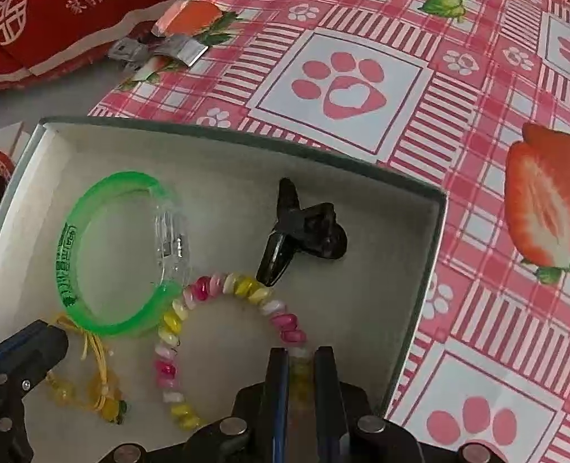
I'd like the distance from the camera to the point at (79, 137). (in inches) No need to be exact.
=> Looks like 6 inches.
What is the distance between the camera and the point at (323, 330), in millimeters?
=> The camera is 124 millimeters from the point at (323, 330).
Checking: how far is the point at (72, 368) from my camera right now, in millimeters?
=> 140 millimeters from the camera.
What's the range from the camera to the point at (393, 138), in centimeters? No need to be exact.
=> Somewhere near 15 centimeters.
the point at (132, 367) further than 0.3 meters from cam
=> Nope
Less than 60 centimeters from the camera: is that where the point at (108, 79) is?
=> Nope
